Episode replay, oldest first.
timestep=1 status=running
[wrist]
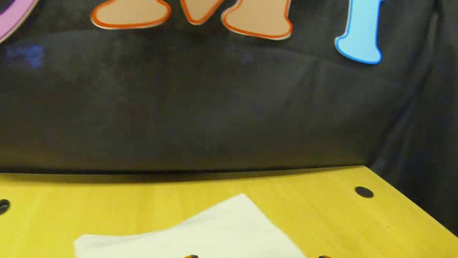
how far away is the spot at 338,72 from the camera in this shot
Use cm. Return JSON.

{"result_cm": 38.9}

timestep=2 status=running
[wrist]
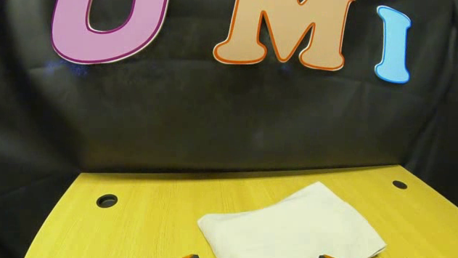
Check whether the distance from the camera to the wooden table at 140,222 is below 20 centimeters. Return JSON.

{"result": false}

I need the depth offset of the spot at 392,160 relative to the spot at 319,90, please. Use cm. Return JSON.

{"result_cm": 13.9}

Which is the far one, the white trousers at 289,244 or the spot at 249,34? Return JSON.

{"result": "spot at 249,34"}

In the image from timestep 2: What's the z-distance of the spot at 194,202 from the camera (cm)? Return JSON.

{"result_cm": 48.6}

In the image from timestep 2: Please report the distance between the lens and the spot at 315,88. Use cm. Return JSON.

{"result_cm": 46.8}

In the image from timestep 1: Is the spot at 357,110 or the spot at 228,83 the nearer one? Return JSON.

{"result": "spot at 228,83"}

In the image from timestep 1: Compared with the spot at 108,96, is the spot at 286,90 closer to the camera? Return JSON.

{"result": false}

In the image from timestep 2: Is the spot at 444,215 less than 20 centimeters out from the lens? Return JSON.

{"result": false}

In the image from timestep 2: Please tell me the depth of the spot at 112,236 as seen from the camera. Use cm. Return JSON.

{"result_cm": 36.4}

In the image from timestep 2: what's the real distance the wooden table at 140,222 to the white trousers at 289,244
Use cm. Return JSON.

{"result_cm": 29.4}

